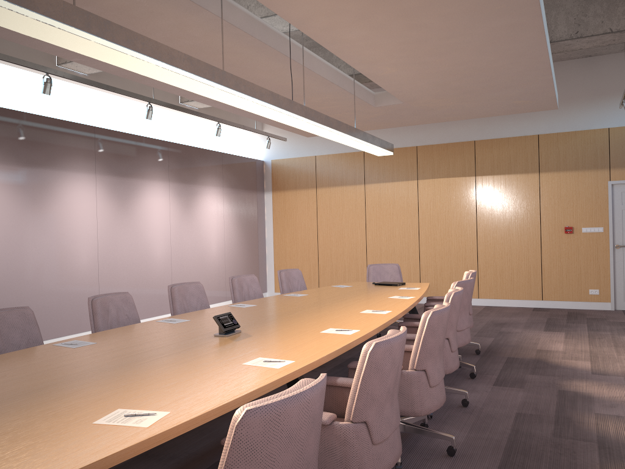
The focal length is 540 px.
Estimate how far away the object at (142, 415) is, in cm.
208.3
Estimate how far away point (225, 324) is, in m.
3.68
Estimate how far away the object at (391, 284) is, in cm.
678.9
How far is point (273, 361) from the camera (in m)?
2.89
